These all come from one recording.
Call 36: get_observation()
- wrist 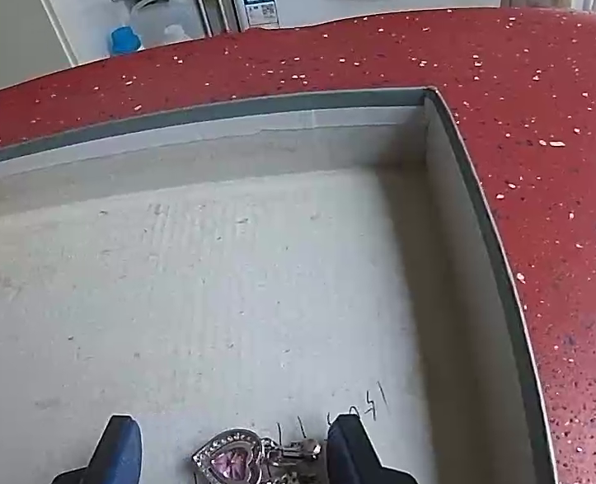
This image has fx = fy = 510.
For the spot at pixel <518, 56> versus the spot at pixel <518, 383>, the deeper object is the spot at pixel <518, 56>.
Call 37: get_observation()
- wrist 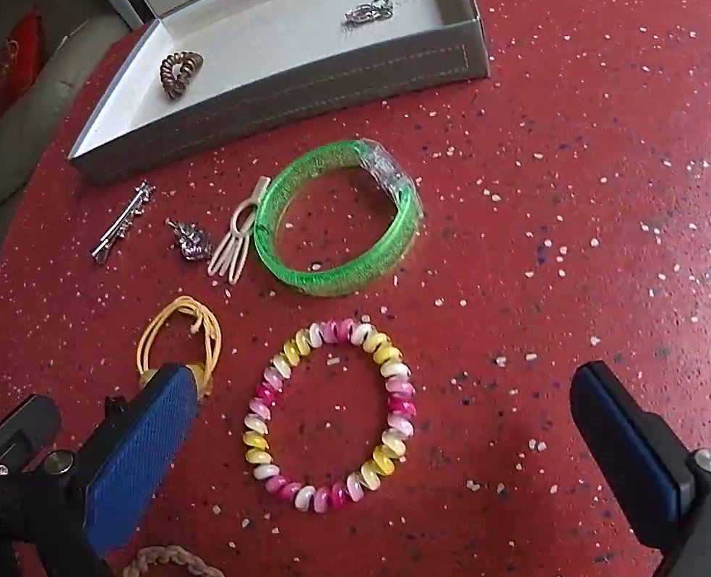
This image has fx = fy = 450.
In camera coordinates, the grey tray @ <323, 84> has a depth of 9 inches.
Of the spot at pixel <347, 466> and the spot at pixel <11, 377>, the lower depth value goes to the spot at pixel <347, 466>.
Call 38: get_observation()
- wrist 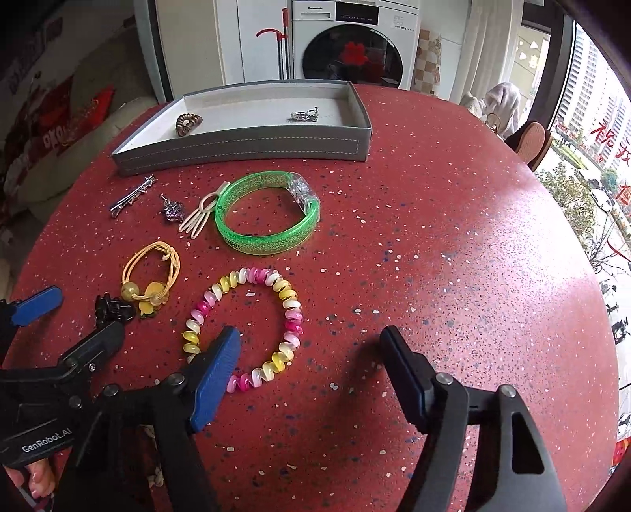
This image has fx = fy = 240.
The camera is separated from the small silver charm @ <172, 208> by 7 inches.
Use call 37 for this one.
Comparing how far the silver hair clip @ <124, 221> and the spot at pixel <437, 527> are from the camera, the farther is the silver hair clip @ <124, 221>.
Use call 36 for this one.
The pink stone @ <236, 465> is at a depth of 5 inches.
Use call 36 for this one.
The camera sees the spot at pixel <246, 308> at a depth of 6 inches.
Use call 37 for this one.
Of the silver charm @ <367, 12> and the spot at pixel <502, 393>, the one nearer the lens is the spot at pixel <502, 393>.
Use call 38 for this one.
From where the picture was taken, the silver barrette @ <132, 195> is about 7 inches away.
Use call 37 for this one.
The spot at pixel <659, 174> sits 6 inches from the camera.
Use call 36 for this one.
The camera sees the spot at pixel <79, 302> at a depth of 7 inches.
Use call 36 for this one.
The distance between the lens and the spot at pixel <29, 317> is 7 inches.
